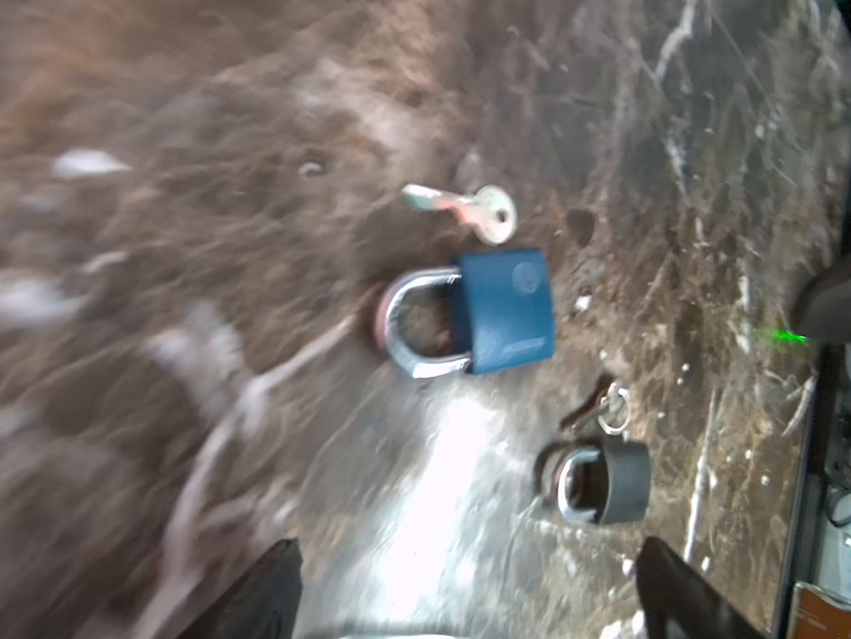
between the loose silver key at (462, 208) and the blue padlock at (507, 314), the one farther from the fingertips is the loose silver key.
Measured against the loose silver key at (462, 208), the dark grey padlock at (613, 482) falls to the right in the image.
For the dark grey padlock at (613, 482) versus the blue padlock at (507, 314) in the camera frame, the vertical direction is down.
